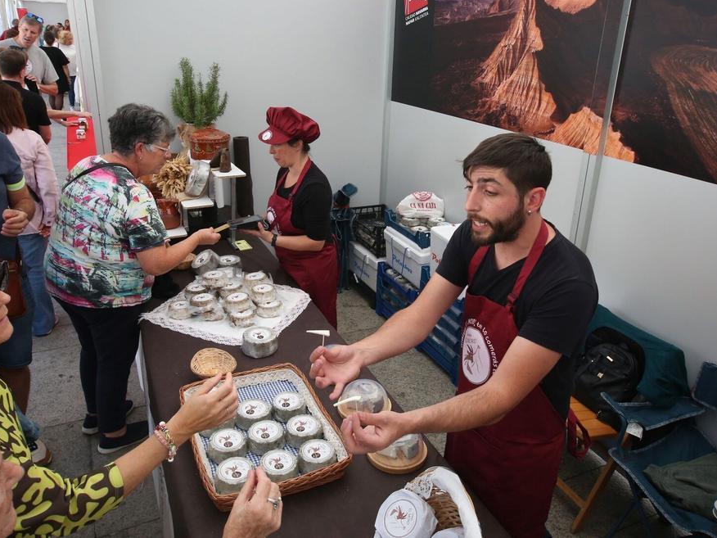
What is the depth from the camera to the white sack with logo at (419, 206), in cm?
434.8
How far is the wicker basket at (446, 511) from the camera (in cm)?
141.4
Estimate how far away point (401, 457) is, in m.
1.677
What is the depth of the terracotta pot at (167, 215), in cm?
355.1
